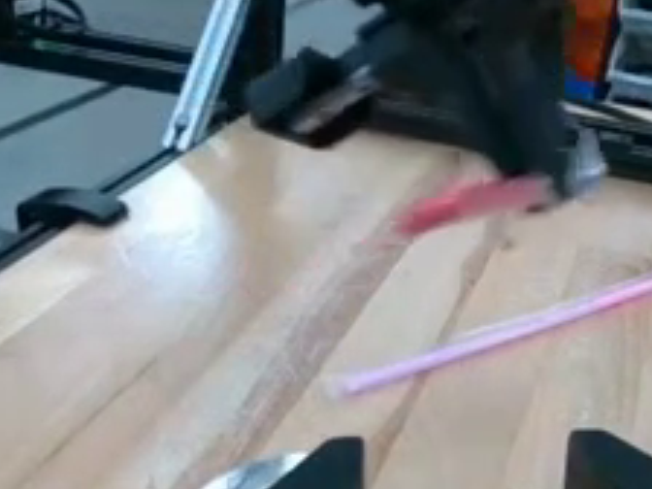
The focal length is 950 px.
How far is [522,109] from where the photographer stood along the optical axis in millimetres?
333

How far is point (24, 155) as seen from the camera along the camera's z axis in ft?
8.76

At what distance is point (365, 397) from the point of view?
412 millimetres

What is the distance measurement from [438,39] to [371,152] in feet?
1.14

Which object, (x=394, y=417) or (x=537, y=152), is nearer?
(x=537, y=152)

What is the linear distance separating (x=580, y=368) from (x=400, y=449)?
0.11 m

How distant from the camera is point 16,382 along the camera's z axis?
0.41m

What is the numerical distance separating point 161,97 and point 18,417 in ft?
1.43

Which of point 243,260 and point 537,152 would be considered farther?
point 243,260

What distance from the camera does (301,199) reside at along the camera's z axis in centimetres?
60.6

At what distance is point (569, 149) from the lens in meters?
0.34

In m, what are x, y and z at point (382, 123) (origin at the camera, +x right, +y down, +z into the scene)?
(0.044, -0.091, 0.722)

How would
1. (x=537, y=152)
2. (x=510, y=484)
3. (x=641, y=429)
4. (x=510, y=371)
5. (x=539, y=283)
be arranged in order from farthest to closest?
(x=539, y=283) > (x=510, y=371) > (x=641, y=429) > (x=510, y=484) > (x=537, y=152)

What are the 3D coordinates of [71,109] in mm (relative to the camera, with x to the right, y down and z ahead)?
(-795, -421, 3037)

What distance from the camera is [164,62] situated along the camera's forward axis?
30.81 inches

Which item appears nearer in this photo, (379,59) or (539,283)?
(379,59)

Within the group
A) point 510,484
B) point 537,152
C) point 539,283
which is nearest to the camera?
point 537,152

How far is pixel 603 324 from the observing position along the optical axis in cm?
47.9

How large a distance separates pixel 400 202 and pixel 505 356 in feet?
0.61

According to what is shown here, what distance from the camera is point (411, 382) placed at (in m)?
0.42

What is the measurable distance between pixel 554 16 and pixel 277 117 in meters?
0.11

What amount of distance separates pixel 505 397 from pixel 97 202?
0.909 ft

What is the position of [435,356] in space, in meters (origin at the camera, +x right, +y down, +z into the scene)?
(0.052, 0.053, 0.443)
